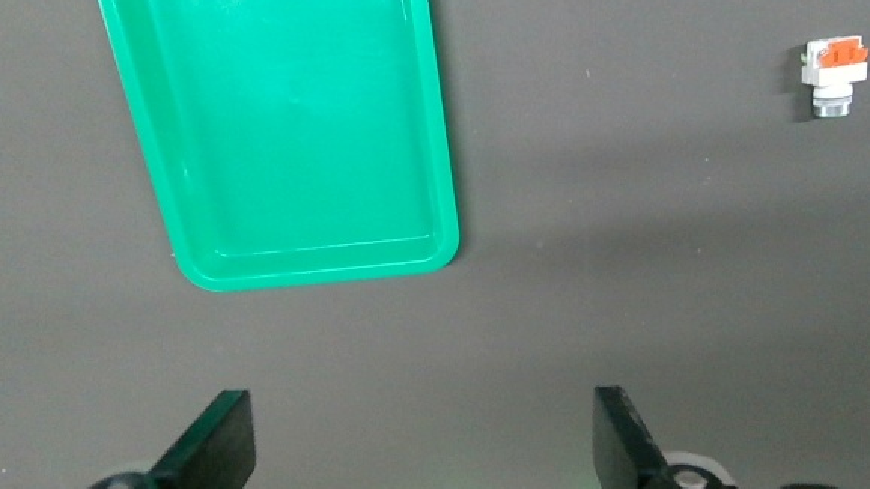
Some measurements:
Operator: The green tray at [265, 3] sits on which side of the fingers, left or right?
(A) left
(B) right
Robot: A
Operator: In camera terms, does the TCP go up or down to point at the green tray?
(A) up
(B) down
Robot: A
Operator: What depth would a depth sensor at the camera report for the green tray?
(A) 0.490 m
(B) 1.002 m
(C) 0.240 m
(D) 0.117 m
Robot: A
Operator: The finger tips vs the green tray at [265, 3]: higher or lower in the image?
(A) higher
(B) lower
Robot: B
